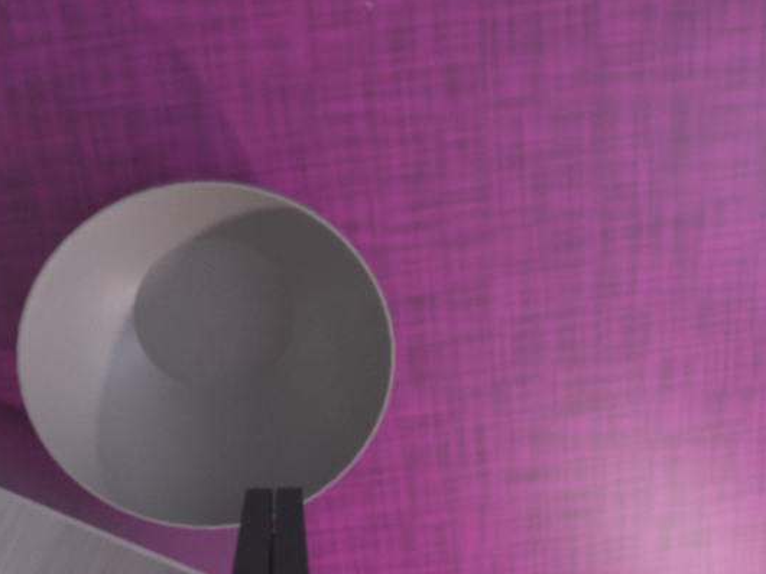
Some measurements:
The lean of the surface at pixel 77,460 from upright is 6°.
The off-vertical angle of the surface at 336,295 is 43°.
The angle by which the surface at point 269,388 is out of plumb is 54°.
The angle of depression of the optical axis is 69°.
